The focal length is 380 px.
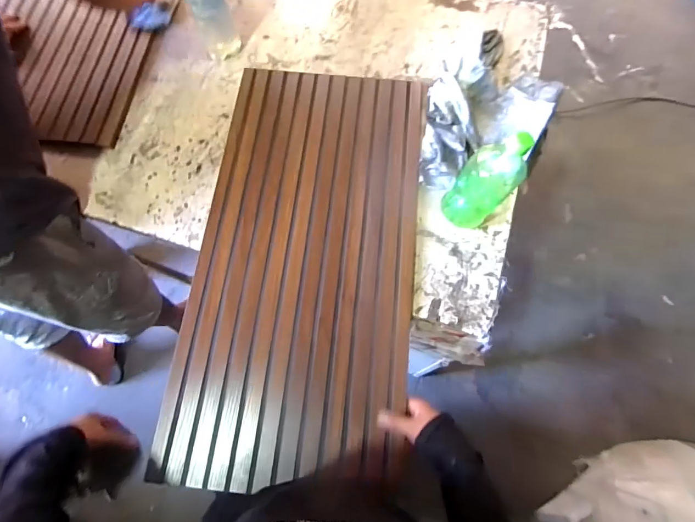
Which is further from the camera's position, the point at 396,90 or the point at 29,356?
the point at 29,356

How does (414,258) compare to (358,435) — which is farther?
(414,258)

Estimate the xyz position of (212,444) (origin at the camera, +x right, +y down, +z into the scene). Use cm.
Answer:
(-20.0, 27.1, 56.3)

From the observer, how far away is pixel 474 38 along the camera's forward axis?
784mm

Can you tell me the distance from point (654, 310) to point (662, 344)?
132mm

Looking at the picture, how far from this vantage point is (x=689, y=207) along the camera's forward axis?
4.781ft

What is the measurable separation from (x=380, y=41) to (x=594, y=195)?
1292 millimetres

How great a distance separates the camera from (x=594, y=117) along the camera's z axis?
1.629m

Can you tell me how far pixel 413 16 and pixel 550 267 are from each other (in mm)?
1085

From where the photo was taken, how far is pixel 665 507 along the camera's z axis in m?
1.051

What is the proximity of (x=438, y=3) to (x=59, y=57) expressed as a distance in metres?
0.839

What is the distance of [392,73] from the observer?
809mm

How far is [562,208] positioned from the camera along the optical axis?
5.506 ft

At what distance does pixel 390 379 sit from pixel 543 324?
3.713 feet

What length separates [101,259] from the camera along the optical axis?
2.533 ft

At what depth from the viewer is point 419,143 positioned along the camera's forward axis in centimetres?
73.9

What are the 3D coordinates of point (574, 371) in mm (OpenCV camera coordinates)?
(863, 420, 1447)

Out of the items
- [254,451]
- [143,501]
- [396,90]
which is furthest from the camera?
[143,501]

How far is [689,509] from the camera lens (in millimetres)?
1026

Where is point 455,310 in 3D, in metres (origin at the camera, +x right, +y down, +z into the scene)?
(0.184, 0.084, 0.646)

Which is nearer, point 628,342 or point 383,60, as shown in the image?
point 383,60

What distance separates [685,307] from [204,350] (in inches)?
72.37

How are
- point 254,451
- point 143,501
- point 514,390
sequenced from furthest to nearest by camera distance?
point 514,390, point 143,501, point 254,451
